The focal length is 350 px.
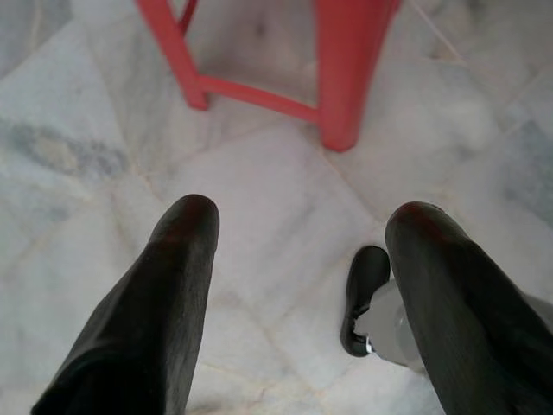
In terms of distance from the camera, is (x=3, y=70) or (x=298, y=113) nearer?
(x=298, y=113)

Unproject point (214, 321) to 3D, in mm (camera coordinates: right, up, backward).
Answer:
(-118, -215, -647)

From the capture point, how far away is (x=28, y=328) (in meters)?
0.681

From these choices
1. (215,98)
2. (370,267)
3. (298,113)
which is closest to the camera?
(298,113)

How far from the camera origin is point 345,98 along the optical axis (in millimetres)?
443

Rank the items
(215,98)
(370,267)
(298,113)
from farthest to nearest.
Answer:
(215,98) → (370,267) → (298,113)

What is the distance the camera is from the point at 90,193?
68.5 cm

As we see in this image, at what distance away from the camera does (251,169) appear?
0.659m

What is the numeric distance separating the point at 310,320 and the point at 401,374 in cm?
18.6

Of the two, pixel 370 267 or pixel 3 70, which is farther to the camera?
pixel 3 70

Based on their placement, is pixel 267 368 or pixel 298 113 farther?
pixel 267 368

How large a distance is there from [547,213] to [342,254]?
375 millimetres

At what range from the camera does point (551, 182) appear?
2.036 feet

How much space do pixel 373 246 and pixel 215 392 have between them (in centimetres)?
39.6

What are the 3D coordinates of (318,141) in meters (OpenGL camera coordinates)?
(0.075, 0.121, -0.652)

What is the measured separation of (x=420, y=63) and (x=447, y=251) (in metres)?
0.680

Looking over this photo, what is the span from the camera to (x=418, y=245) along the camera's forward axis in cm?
8.6

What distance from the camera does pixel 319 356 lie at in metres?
0.628

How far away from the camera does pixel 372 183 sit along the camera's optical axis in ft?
2.104

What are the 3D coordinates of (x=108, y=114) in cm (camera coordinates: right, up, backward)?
(-33.9, 18.3, -69.1)

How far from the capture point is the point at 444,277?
73mm

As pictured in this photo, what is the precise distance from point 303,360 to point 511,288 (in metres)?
0.624

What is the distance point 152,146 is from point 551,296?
0.784 metres
